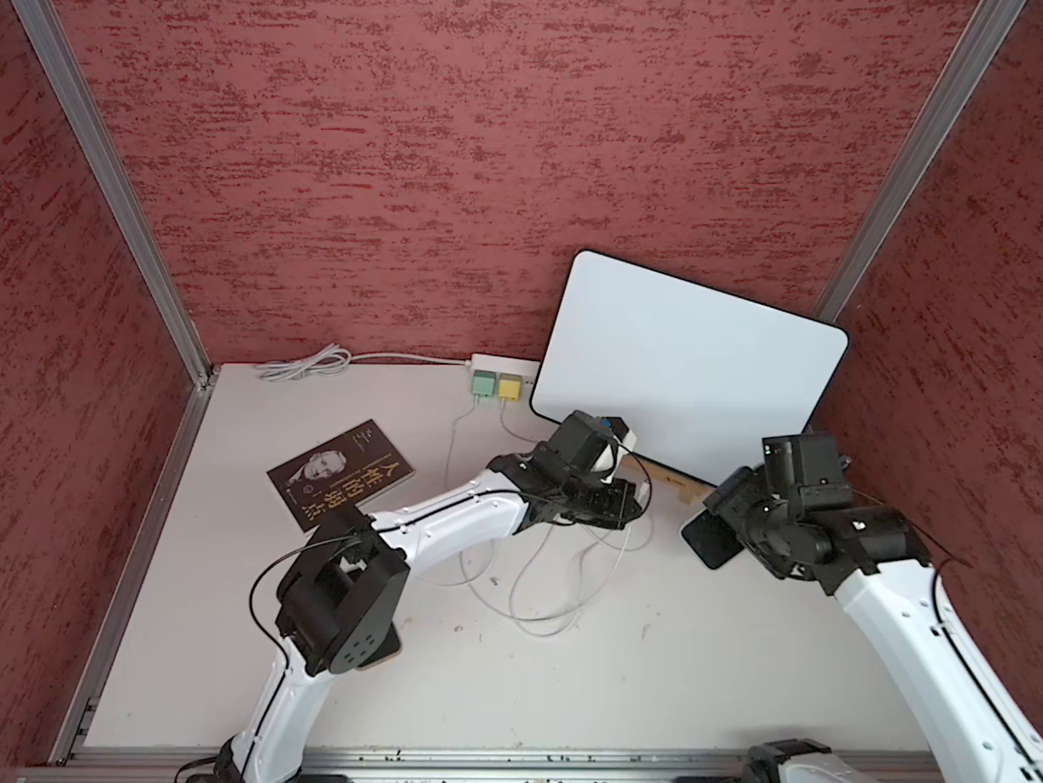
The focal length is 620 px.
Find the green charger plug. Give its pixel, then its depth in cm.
(483, 382), 118.2 cm
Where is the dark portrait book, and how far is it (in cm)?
(364, 451), 108.9 cm
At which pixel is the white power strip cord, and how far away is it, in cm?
(328, 360), 121.7 cm
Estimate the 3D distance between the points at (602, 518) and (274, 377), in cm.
70.5
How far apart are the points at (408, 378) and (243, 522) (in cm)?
41.3
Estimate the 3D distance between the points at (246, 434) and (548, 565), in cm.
58.8
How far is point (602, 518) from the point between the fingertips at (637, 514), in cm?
10.4
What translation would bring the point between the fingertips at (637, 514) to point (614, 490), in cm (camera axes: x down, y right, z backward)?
-4.2, -5.1, 8.1
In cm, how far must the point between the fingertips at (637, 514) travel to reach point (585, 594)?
15.3
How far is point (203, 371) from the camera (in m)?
1.245
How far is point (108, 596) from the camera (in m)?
0.972
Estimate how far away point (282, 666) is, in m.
0.574
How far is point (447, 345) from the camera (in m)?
1.227
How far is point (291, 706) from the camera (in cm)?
57.7
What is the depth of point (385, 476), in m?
1.054
